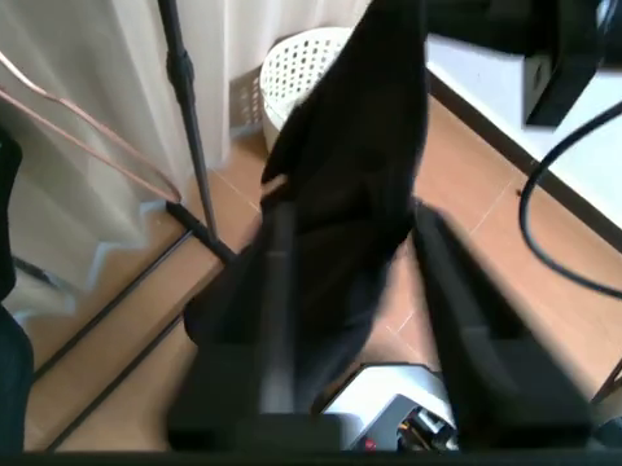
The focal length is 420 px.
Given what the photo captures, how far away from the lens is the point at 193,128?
69.3 cm

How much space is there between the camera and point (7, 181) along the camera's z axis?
65.9 cm

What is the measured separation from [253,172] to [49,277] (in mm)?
686

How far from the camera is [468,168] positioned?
1.61 meters

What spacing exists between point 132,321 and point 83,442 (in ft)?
1.08

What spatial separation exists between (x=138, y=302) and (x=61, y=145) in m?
0.65

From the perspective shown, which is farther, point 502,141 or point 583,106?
point 502,141

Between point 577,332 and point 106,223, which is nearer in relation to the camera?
point 106,223

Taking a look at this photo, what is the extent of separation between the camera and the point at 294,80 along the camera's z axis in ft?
4.71

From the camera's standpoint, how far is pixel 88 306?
4.130 feet

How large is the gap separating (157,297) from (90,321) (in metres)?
0.20

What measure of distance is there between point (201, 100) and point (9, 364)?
0.76 meters

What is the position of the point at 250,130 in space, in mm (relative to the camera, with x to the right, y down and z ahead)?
(-216, -370, 1527)

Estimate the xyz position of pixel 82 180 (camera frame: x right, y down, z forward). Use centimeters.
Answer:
(-45.8, -10.5, 85.7)

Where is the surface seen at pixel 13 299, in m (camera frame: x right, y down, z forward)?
(-0.699, 0.157, 1.006)

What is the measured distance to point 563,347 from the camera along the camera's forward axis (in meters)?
1.38

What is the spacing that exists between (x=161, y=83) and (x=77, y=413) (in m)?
0.91

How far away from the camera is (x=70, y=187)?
0.87 metres

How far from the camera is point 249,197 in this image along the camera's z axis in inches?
56.55

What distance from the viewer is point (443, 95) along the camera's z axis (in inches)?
65.73

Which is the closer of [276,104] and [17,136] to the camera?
[17,136]

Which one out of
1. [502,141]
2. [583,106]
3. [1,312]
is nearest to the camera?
[1,312]

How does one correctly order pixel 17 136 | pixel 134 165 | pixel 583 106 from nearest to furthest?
pixel 17 136 → pixel 134 165 → pixel 583 106
